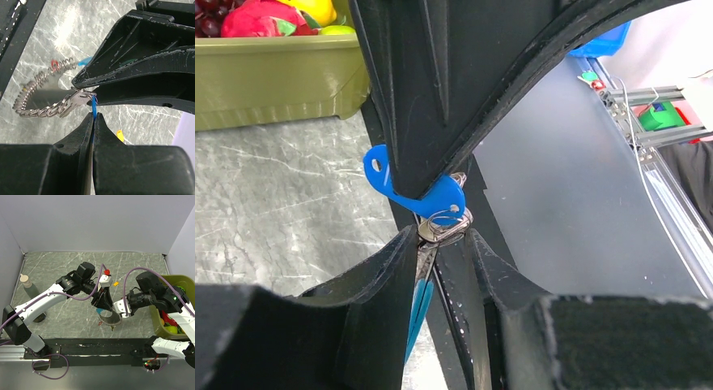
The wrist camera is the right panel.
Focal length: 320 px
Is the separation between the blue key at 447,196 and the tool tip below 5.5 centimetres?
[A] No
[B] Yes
[B] Yes
